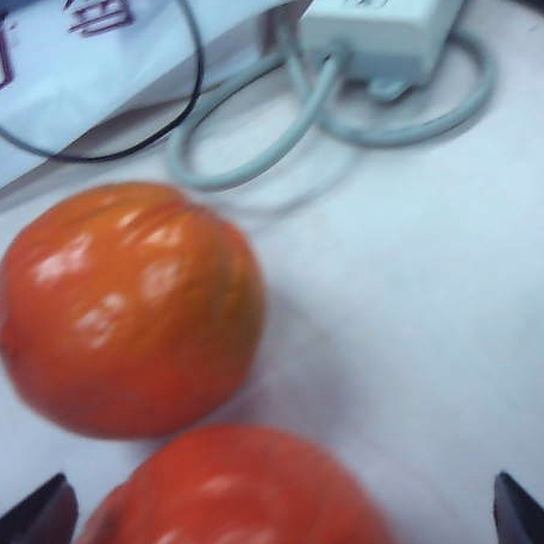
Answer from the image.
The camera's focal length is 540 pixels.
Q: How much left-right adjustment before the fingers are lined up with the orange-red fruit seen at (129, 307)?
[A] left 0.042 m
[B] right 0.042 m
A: A
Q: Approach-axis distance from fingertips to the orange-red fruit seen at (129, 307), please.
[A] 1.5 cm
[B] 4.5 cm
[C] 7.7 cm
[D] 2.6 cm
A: B
